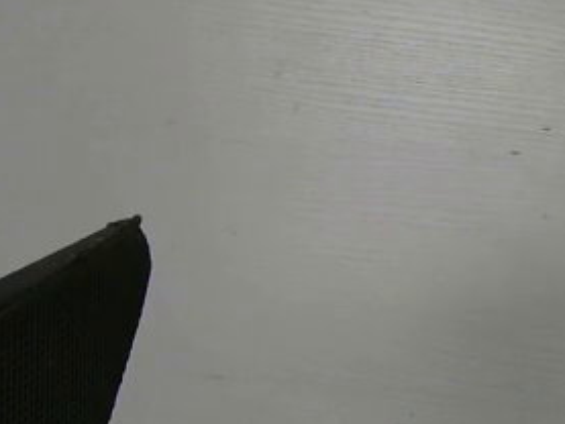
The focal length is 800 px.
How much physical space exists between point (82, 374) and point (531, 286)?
333 mm

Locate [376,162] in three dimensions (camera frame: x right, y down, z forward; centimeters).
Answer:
(5.4, -2.8, 44.9)

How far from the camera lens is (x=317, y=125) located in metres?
0.461

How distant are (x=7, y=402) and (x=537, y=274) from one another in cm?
35.5

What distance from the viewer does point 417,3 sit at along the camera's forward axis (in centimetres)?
44.8

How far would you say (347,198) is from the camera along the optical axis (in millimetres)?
453

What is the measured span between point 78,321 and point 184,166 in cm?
35.9

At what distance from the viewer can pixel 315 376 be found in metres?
0.452

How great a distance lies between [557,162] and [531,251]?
5.1 cm

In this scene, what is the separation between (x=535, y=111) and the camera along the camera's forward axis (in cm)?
42.5

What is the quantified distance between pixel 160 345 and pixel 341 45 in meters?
0.201

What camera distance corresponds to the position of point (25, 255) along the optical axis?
20.02 inches

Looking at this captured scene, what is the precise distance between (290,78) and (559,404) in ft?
0.772

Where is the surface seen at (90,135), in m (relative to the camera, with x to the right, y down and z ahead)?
(-0.113, -0.047, 0.502)

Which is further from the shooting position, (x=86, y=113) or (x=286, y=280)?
(x=86, y=113)

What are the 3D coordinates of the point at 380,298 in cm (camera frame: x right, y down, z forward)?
(5.5, 4.8, 44.4)

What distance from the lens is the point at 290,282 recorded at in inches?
18.09

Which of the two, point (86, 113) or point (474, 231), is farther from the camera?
point (86, 113)

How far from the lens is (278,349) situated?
45.9 centimetres

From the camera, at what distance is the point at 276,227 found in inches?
18.26

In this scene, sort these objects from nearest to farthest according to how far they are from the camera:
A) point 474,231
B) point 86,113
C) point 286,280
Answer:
point 474,231 < point 286,280 < point 86,113

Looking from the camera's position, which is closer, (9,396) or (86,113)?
(9,396)

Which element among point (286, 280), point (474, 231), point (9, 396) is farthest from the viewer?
point (286, 280)
